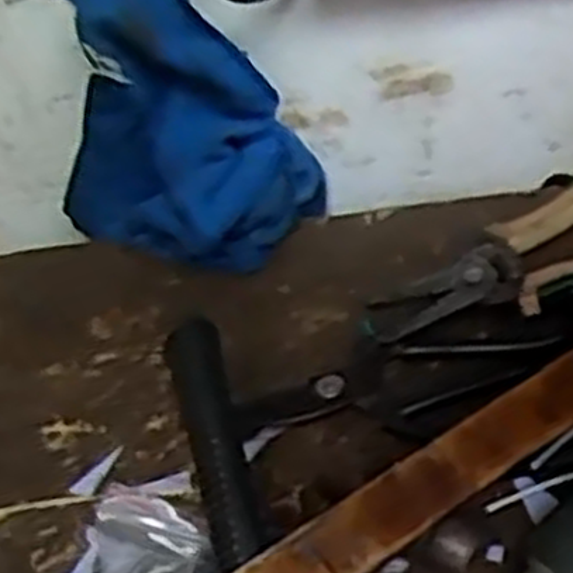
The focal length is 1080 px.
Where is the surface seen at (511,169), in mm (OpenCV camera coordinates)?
(117, -61, 558)

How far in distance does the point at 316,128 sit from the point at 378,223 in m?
0.058

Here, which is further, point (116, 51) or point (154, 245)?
point (154, 245)

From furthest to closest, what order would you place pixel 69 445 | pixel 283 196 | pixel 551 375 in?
pixel 283 196
pixel 69 445
pixel 551 375

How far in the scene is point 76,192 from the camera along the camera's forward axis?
55.4 cm

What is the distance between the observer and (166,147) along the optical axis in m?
0.525

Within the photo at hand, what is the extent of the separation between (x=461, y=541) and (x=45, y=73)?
28.9 centimetres

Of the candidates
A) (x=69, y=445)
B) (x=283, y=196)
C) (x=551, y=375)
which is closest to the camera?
(x=551, y=375)

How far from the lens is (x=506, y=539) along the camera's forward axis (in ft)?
1.367

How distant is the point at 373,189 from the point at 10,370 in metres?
0.206

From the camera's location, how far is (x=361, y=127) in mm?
554

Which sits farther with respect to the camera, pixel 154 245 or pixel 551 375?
pixel 154 245

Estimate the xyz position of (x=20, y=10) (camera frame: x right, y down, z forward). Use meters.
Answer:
(-0.116, -0.121, 0.500)

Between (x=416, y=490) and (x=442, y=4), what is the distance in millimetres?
248

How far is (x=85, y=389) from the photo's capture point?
1.605 feet

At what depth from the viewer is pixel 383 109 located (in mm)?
547

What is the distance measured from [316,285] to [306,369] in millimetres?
50

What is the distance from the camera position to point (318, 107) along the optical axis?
546 millimetres

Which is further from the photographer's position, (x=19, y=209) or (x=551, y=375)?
(x=19, y=209)

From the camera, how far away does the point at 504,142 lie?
0.552 metres

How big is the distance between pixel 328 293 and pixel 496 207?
9.9cm

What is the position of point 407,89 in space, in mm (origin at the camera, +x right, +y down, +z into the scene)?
(60, -98, 539)

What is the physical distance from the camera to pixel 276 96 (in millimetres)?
522
